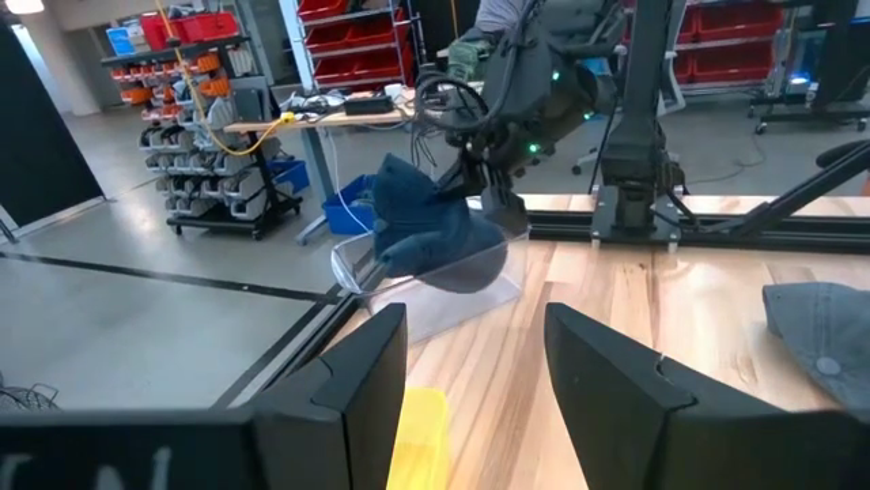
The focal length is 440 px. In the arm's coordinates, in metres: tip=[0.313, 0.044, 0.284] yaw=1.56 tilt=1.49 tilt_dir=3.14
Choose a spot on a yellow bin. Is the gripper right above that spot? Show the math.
Yellow bin: at (422, 451)
Where the gripper would land: below the image
Offset right in the image ≈ -0.063 m
Offset up in the image ≈ 0.213 m
Image right, in the arm's axes = (cos(yaw), sin(yaw)) = (cos(1.56), sin(1.56)) = (0.011, 1.000)
Image up, in the arm's axes = (-sin(yaw), cos(yaw)) = (-1.000, 0.011)
Move = offset right · image right + offset up · image up = -0.063 · (0.011, 1.000) + 0.213 · (-1.000, 0.011) = (-0.214, -0.061) m
Goal = tip + move = (0.313, 0.044) + (-0.214, -0.061) = (0.099, -0.017) m
Length of the move = √((-0.214)² + (-0.061)²) = 0.223 m
Lined up (within 0.02 m)? 0.223 ≥ 0.02, so no
